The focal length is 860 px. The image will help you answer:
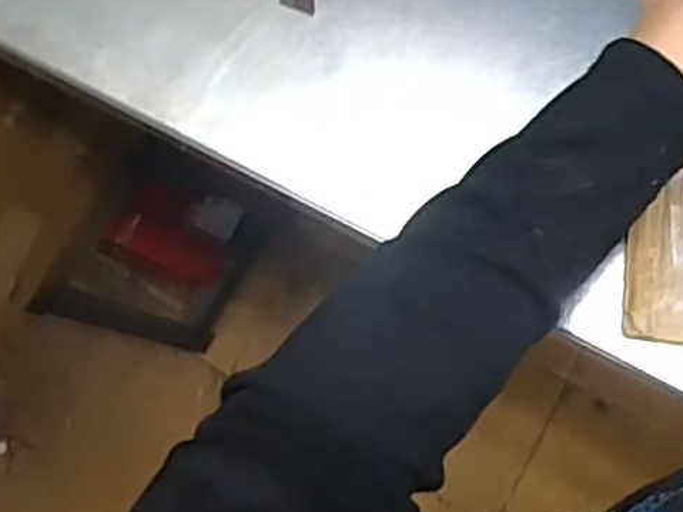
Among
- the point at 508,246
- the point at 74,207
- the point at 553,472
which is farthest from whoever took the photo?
the point at 553,472

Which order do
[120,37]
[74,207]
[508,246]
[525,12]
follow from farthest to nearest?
1. [74,207]
2. [120,37]
3. [525,12]
4. [508,246]

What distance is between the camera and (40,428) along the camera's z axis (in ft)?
4.587

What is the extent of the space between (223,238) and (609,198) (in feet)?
3.051

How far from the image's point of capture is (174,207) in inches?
42.20

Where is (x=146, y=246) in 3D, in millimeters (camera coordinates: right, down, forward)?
(-212, -15, 1080)

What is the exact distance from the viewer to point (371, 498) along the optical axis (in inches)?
11.55

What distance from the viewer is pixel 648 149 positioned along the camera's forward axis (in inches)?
11.60

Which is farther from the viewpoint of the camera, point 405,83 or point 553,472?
point 553,472

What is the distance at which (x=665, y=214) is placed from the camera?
1.150 feet

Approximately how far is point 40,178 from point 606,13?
0.561 m

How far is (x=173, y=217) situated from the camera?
1.083 m

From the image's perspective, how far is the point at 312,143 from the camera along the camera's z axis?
0.421m

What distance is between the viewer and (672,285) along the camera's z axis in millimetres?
342

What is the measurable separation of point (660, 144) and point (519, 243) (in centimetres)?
6.5

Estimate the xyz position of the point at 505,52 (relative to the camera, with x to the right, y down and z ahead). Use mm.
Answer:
(79, -98, 404)

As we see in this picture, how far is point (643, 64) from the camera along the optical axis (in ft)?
0.974

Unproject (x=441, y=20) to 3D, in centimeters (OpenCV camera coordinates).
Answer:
(5.0, -11.5, 41.5)

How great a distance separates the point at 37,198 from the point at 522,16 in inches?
21.09

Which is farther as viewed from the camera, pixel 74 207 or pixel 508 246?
pixel 74 207

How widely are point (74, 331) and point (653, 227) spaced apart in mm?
1094
